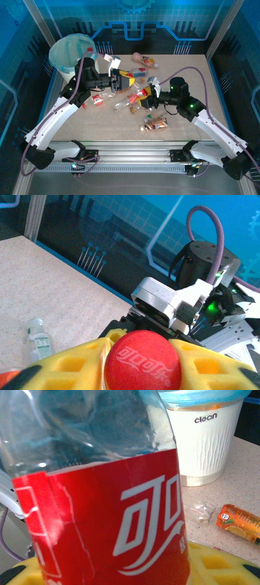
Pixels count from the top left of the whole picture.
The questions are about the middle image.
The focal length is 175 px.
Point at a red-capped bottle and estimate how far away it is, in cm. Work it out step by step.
Position in the image: (142, 360)
Edge pixels: (105, 360), (179, 360)
Size in pixels = 179 - 105 = 74 px
True size: about 3.0 cm
Depth = focal length * true size / size in pixels = 175 * 3.0 / 74 = 7.1 cm
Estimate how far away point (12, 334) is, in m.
0.46
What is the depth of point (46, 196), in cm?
71.8
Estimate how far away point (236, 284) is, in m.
0.32
